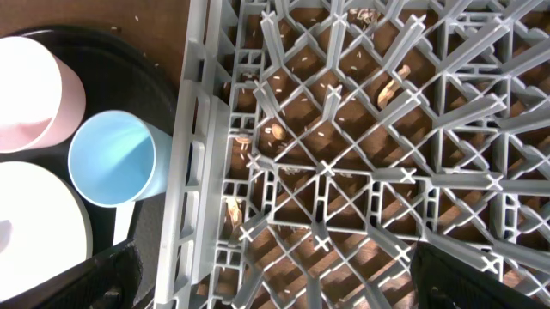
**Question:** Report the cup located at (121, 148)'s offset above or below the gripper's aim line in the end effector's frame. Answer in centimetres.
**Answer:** Down by 3.5 cm.

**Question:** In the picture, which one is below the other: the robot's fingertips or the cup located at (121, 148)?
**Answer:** The robot's fingertips.

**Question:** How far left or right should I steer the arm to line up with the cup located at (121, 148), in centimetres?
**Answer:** Left by 14.6 cm.

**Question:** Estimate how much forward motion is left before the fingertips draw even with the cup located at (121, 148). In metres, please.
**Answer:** 0.172 m.

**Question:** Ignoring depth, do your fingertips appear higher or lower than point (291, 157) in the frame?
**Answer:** Lower.

